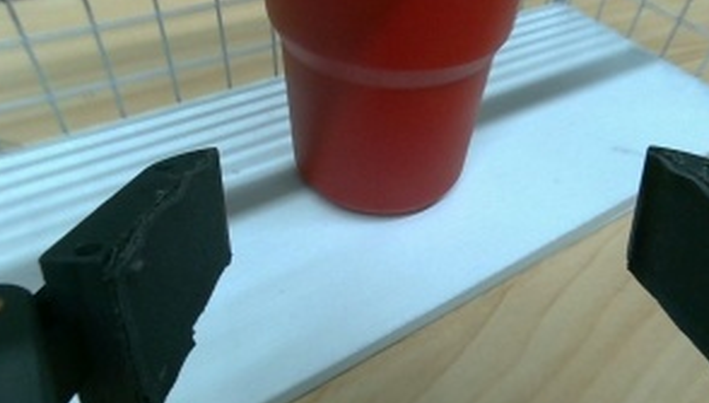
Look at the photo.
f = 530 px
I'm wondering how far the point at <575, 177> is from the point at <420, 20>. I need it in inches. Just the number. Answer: 5.0
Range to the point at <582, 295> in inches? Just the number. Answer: 8.0
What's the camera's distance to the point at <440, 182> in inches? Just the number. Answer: 8.0
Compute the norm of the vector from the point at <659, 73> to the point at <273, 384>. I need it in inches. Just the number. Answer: 11.0
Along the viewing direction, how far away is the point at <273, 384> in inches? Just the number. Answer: 6.4
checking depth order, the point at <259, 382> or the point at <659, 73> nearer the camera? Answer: point at <259, 382>
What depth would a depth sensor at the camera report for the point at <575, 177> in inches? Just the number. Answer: 9.0
